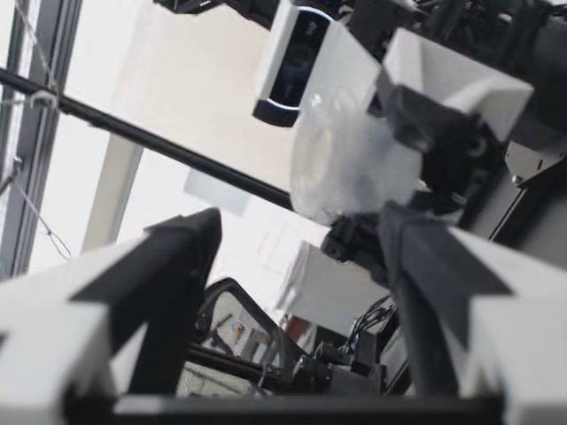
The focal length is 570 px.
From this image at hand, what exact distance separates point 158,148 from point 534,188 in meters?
0.838

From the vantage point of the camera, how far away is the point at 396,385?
77.4 centimetres

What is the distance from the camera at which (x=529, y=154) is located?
624mm

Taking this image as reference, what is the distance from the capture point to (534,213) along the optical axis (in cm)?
61.8

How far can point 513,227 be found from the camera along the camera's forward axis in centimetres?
63.3

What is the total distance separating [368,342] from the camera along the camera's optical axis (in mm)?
933

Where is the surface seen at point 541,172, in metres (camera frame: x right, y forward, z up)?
(0.268, 0.580, 0.050)

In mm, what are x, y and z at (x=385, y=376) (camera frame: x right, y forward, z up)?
(158, 851, -236)

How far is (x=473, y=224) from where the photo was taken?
785 mm

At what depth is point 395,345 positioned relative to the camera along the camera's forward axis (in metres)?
0.886

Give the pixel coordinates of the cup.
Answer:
(345,168)

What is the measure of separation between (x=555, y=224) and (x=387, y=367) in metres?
0.395

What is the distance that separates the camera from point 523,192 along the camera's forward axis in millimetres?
623
